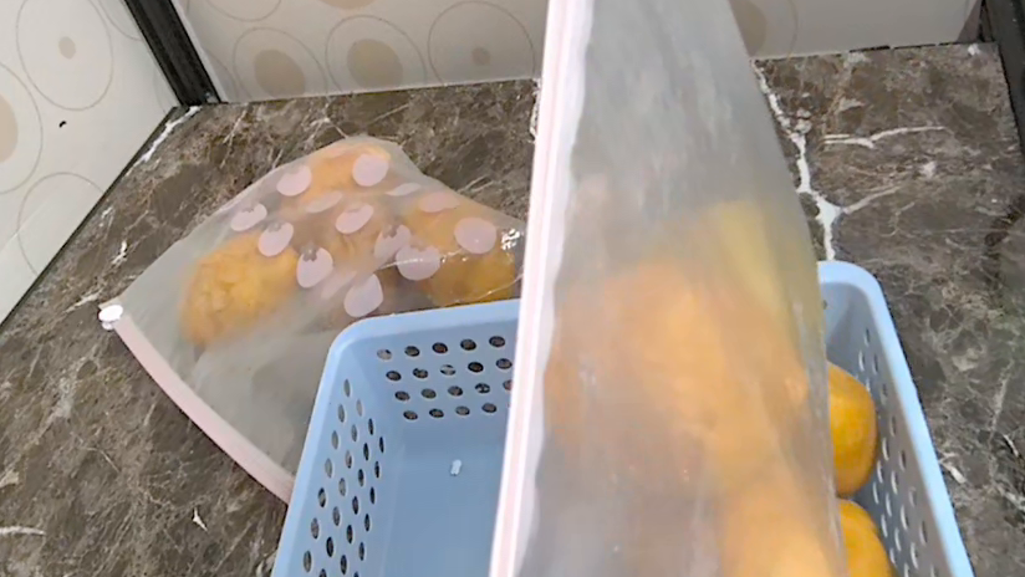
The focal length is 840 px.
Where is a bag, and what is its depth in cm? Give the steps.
Position in the image: (348, 240)
Edge pixels: (185, 410), (439, 182)
Apparent size = sqrt((439 - 185)^2 + (410 - 182)^2) = 341 px
Physical size: about 20.1 cm
Distance from the camera = focal length * physical size / apparent size = 840 * 20.1 / 341 = 49.5 cm
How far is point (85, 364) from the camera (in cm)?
59.9
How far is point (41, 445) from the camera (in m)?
0.555
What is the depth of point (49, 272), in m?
0.697
